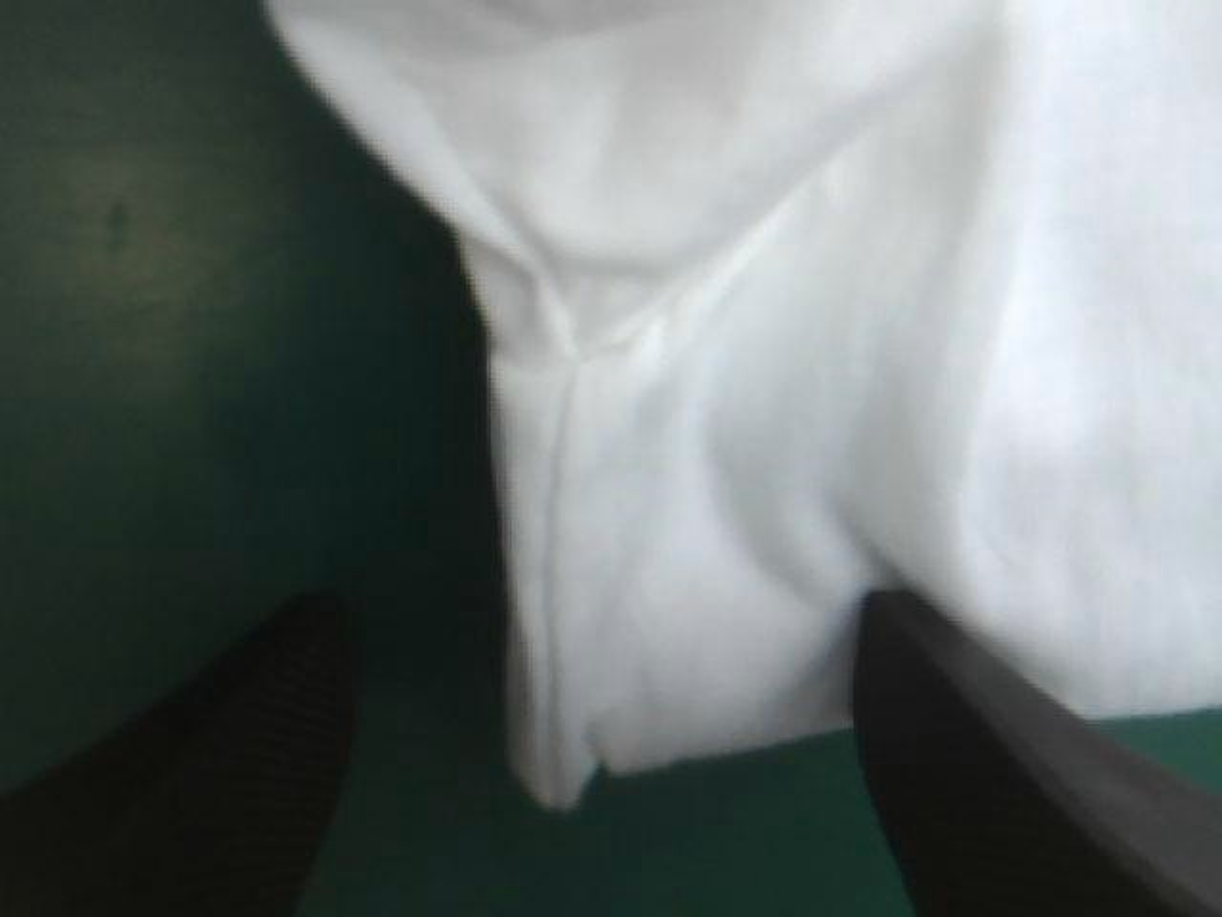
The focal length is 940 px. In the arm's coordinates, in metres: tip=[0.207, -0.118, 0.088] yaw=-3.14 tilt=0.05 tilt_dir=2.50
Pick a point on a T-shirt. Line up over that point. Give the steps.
T-shirt: pixel (846, 281)
Spot straight below the gripper: (614, 658)
Gap right in the picture: about 0.027 m
Gap up in the picture: about 0.047 m
Picture right, in the arm's axes = (cos(yaw), sin(yaw)) = (cos(-3.14), sin(-3.14)) = (-1.000, -0.002)
Picture up, in the arm's axes = (-sin(yaw), cos(yaw)) = (0.002, -1.000)
Move = gap right * picture right + gap up * picture up = 0.027 * (-1.000, -0.002) + 0.047 * (0.002, -1.000) = (-0.027, -0.047) m
Target = tip + move = (0.207, -0.118) + (-0.027, -0.047) = (0.180, -0.165) m
Length of the move = sqrt((-0.027)^2 + (-0.047)^2) = 0.054 m
Lined up before the move (within 0.02 m)? 0.054 >= 0.02, so no
